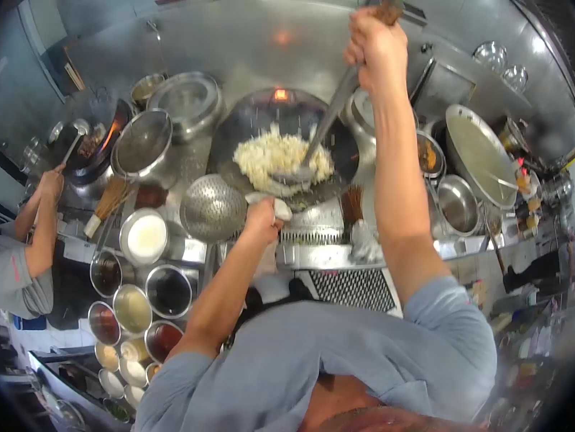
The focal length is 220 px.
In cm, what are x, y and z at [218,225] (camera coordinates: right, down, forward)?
(-23.6, 3.4, 73.8)

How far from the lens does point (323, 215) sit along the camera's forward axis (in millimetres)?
821

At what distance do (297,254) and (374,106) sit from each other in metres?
0.531

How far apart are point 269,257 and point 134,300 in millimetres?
499

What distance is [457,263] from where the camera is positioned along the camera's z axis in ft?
5.122

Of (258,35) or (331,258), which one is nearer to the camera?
(331,258)

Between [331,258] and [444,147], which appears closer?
[331,258]

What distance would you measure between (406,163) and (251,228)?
0.936 feet

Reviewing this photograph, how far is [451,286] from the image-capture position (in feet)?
0.658

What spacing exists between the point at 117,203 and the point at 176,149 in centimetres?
33.4

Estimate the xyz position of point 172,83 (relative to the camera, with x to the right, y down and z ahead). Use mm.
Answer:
(-531, -591, 778)

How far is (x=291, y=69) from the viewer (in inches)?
36.93

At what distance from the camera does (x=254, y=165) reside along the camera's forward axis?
0.642 m

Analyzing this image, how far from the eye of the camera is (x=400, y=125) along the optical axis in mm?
231

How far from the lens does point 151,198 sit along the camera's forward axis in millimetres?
698

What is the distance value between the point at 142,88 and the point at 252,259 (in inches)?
40.60

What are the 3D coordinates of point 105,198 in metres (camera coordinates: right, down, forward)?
(-0.726, -0.047, 0.659)

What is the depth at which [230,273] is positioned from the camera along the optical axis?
375mm

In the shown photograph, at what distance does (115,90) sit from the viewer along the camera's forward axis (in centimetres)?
65.7

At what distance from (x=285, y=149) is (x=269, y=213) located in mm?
311
